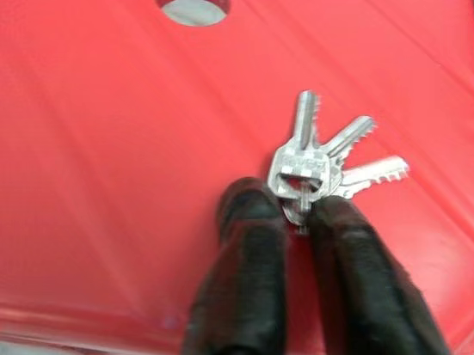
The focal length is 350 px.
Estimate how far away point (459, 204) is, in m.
0.117
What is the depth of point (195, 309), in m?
0.063
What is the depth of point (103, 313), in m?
0.096
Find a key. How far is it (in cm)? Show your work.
Position in the image: (387, 170)
Opposite edges: (336, 188), (405, 162)
Span in pixels = sqrt((405 - 336)^2 + (188 - 162)^2) = 74 px
True span ≈ 2.6 cm
Distance from the camera = focal length * true span / span in pixels = 350 * 2.6 / 74 = 12.3 cm
